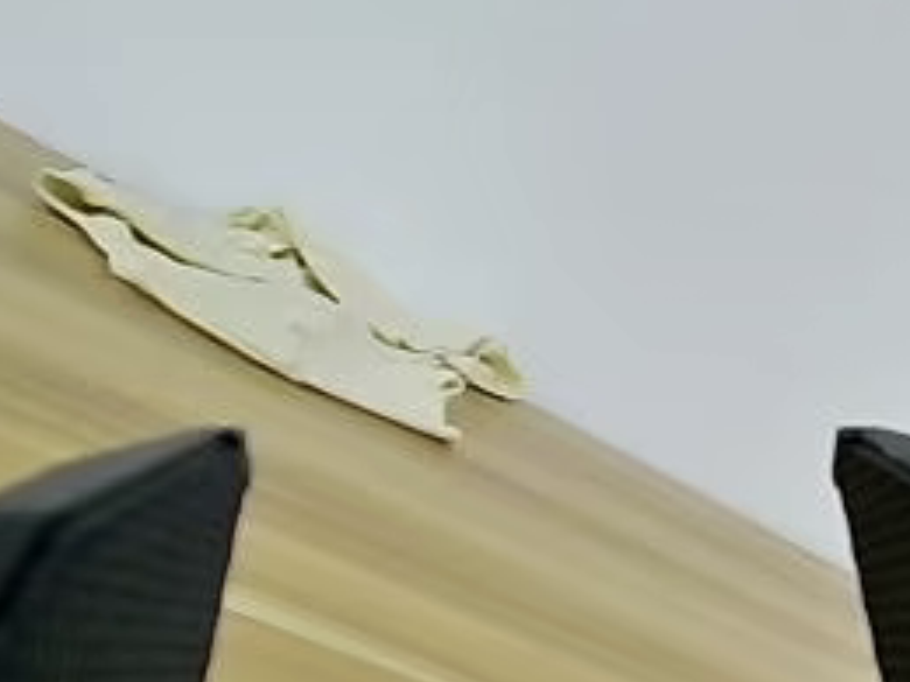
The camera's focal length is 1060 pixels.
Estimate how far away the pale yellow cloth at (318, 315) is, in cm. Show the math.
Physical span ≈ 23.8 cm
Endpoints: (68, 168), (457, 396)
Span in the image = √((457 − 68)² + (396 − 168)²) = 451 px
Distance = focal length × physical span / span in the image = 1060 × 23.8 / 451 = 55.9 cm
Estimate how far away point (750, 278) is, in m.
0.692
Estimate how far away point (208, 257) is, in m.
0.542
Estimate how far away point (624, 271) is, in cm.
66.8
